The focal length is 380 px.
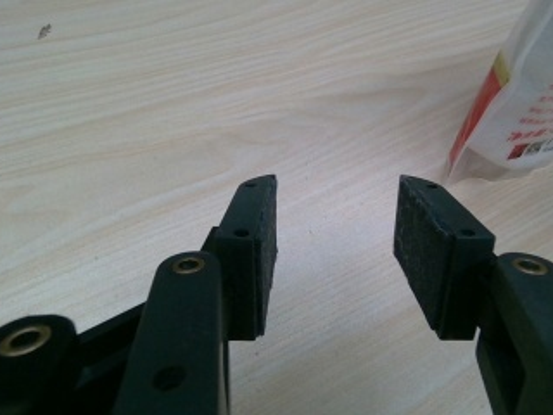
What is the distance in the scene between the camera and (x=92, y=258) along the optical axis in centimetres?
15.6

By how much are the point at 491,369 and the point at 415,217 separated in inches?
1.54

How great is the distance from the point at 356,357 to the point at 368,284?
0.095ft

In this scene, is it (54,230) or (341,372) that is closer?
(341,372)

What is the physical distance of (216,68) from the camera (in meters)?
0.225

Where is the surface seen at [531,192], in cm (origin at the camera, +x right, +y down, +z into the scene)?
(12.7, -0.7, 17.5)

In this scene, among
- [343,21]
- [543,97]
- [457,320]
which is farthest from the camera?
[343,21]

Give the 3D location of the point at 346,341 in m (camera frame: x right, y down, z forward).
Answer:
(0.026, 0.049, 0.136)

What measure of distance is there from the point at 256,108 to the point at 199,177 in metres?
0.054

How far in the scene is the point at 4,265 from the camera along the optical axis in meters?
0.154

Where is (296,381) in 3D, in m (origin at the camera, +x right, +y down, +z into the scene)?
(0.007, 0.060, 0.128)

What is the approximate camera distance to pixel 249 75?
0.728ft

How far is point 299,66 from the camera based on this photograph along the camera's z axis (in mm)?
228

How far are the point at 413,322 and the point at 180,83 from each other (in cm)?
17.4

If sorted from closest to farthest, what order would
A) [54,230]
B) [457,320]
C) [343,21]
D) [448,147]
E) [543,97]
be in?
[457,320] → [543,97] → [54,230] → [448,147] → [343,21]

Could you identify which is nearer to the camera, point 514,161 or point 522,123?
point 522,123

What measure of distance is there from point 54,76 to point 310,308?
189 millimetres

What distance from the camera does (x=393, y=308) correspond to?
0.142 meters

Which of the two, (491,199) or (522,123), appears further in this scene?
(491,199)

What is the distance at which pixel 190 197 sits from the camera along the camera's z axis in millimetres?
172

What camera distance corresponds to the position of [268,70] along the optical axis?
0.225 m

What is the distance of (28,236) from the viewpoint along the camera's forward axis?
161 mm

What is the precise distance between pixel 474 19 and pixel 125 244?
0.281 metres
